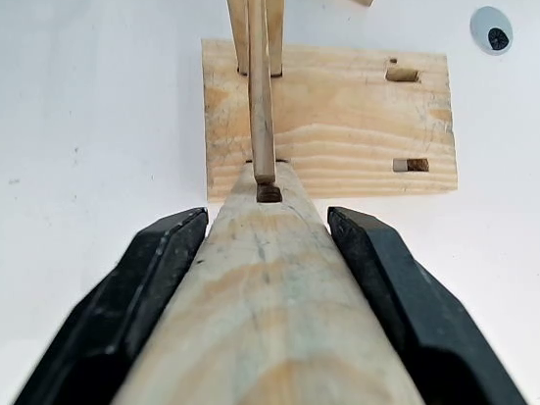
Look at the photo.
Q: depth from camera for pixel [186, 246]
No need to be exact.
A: 78 mm
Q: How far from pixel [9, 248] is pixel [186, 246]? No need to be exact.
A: 242 mm
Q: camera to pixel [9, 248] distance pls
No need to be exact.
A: 231 mm
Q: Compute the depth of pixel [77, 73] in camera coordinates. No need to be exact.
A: 251 mm
